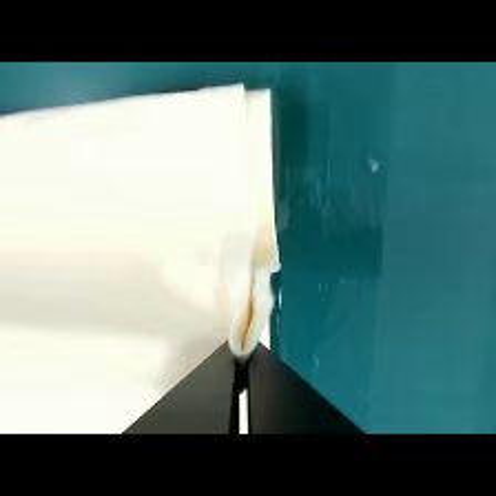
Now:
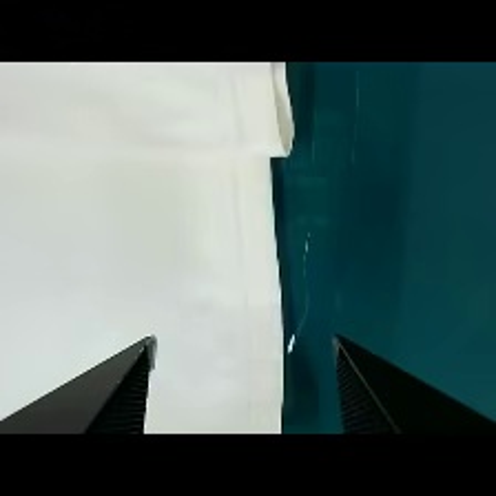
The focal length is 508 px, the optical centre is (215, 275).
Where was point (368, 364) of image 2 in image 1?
on the gripper
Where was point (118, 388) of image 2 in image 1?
on the gripper
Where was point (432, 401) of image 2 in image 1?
on the gripper
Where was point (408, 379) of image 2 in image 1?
on the gripper
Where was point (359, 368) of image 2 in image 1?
on the gripper
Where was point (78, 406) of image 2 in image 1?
on the gripper
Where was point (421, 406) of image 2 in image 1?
on the gripper
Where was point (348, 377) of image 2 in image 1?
on the gripper
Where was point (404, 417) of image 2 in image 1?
on the gripper
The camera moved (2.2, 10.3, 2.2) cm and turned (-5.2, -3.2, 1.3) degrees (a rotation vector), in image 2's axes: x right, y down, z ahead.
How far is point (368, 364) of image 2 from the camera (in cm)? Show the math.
Same point in image 1: it moves with the camera, so can't triangulate
Depth by eye ≈ 14.7 cm
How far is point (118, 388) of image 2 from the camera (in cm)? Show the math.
Same point in image 1: it moves with the camera, so can't triangulate
Depth by eye ≈ 13.0 cm
